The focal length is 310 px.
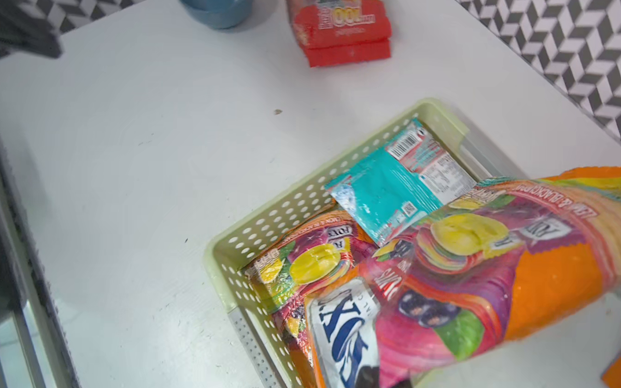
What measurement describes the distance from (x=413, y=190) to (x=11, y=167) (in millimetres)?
529

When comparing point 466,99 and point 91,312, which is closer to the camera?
point 91,312

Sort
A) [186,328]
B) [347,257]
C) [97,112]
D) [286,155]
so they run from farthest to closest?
1. [97,112]
2. [286,155]
3. [186,328]
4. [347,257]

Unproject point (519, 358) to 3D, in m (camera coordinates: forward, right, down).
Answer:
(0.303, 0.229, 0.168)

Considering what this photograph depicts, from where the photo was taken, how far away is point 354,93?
0.469 meters

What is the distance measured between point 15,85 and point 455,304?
0.692 m

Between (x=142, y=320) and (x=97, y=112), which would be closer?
(x=142, y=320)

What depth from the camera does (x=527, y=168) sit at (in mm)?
394

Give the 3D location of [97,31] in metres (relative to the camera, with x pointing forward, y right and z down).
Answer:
(0.587, -0.348, -0.254)

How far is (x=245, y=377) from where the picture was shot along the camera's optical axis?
1.097ft

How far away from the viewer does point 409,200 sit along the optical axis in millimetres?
320

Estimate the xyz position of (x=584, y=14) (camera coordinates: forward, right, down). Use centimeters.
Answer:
(34.8, 35.3, -21.7)

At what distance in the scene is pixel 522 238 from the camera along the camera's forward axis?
97 mm

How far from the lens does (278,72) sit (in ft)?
1.647

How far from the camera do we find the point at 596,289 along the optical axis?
0.260ft

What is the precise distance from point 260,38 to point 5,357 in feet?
1.609

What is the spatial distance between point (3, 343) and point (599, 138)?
0.774m

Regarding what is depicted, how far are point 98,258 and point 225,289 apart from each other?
0.207 m

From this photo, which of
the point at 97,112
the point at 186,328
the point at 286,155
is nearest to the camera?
the point at 186,328

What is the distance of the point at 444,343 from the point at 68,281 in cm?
45.3

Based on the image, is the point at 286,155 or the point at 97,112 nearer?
the point at 286,155

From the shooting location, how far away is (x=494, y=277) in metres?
0.086

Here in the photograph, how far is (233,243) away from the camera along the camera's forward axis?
0.335 metres
